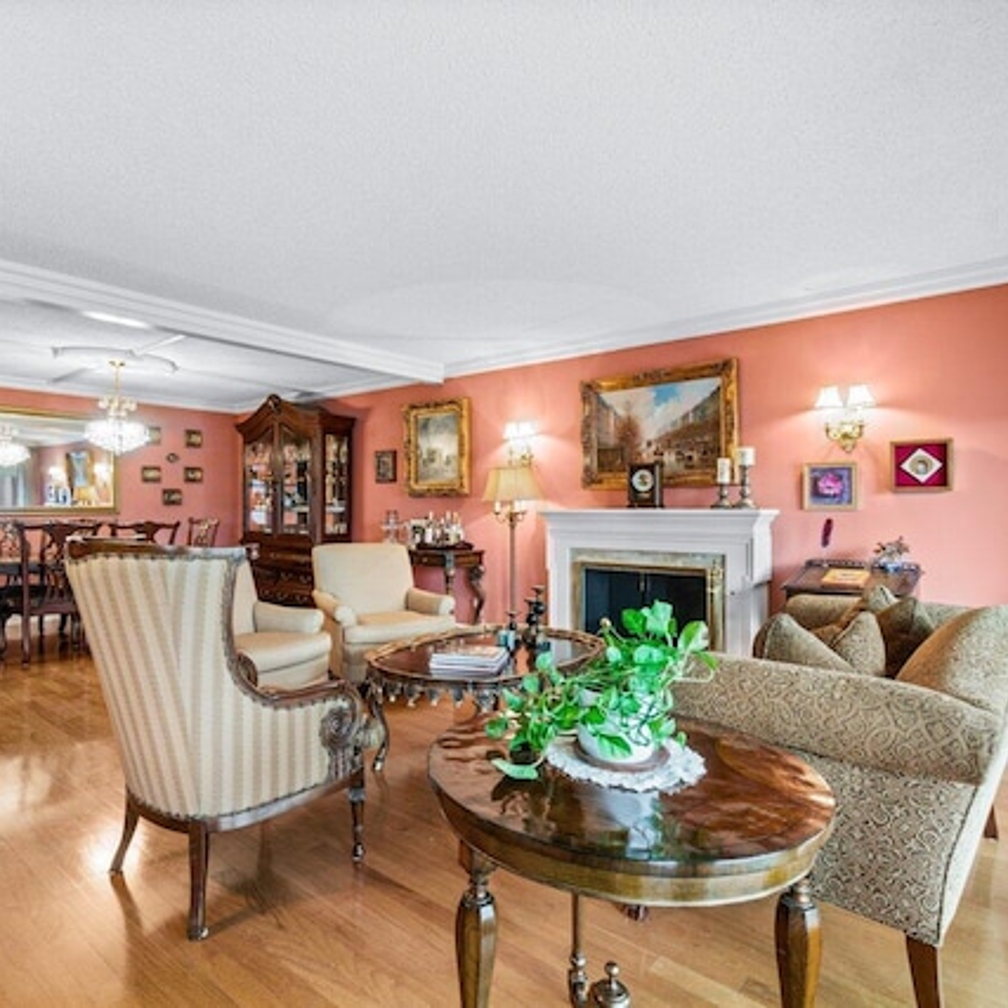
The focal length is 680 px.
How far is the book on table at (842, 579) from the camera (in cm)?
360.4
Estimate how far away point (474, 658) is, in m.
2.668
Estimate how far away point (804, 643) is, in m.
1.952
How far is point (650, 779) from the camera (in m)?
1.286
